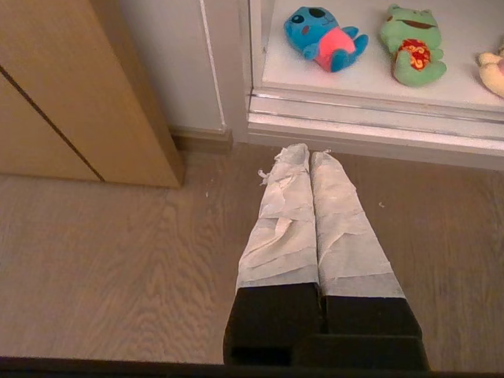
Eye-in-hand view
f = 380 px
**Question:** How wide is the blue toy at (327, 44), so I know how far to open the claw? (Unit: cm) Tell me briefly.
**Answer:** Width-wise, the blue toy at (327, 44) comes in at 10.3 cm.

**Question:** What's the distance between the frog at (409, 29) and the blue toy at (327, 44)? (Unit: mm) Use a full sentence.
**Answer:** The segment joining the frog at (409, 29) and the blue toy at (327, 44) has a length of 181 mm.

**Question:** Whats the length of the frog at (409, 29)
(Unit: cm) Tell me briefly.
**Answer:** Physically, the frog at (409, 29) is about 18.0 cm in length.

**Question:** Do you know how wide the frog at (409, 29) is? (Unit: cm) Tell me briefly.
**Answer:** In reality, the frog at (409, 29) is 11.4 cm wide.

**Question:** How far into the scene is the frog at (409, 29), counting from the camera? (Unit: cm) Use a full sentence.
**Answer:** From the viewpoint of this photo, the frog at (409, 29) is 79.3 cm away.

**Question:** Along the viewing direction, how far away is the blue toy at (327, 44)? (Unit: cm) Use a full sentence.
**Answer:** From the viewpoint of this photo, the blue toy at (327, 44) is 77.9 cm away.

